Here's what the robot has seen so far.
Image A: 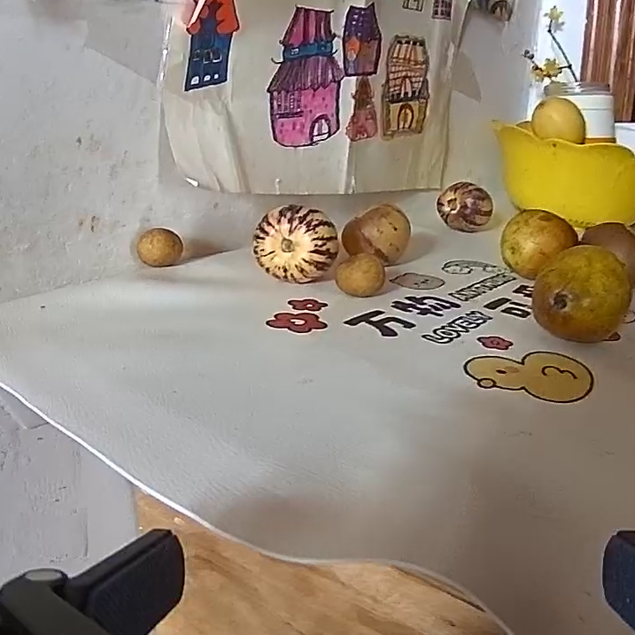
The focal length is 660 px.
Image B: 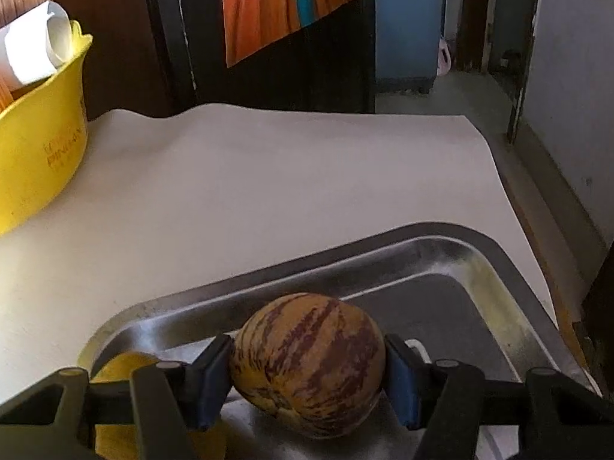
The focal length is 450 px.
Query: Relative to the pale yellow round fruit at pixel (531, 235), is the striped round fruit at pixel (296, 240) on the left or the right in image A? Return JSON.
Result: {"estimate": "left"}
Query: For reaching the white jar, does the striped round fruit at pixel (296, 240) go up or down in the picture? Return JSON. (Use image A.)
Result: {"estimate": "up"}
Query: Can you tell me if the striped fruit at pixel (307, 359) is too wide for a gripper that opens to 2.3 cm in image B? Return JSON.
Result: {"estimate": true}
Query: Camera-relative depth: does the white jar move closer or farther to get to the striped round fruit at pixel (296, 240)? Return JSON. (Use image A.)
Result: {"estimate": "closer"}
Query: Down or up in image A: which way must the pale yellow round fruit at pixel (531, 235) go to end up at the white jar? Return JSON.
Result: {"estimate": "up"}
